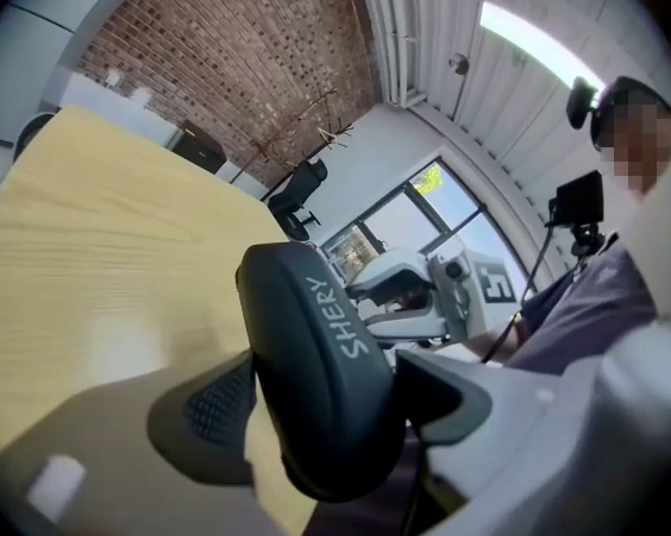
Now find how far the case at [319, 374] is from pixel [419, 238].
Answer:
Approximately 2338 mm
Depth-wise, which is further back, pixel [419, 238] or the case at [319, 374]?
Answer:
Pixel [419, 238]
Looking at this photo, what's the depth of pixel [432, 272]?
Answer:
Approximately 189 mm
From the viewpoint of this shot, is pixel [302, 367] under 40 mm away?
Answer:
No
From the camera, how far is pixel [371, 421]?
Answer:
Approximately 86 mm
Distance of pixel [299, 341] from the lens?
Answer:
Approximately 97 mm
How far away from the viewer does pixel [337, 225] sit?
Answer:
Approximately 2172 mm
